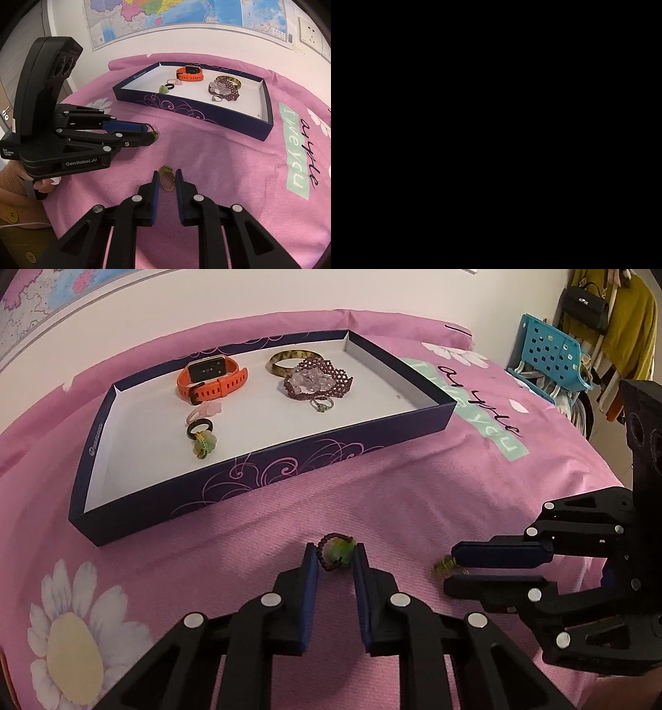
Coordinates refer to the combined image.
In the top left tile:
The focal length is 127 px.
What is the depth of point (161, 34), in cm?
32.3
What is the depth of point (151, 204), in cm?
7.5
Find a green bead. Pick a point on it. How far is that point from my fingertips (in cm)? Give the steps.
Where the fingertips would meet: at (167, 178), depth ≈ 12.9 cm
Green bead: at (167, 180), depth ≈ 12.6 cm
Forward = object depth − fingertip depth = 12.6 − 12.9 = -0.3 cm
Right of the fingertips ≈ 0.0 cm
Down from the fingertips ≈ 0.2 cm
Distance = √(forward² + right² + down²) = √((-0.3)² + 0.0² + 0.2²) = 0.4 cm
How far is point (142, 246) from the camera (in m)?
0.084
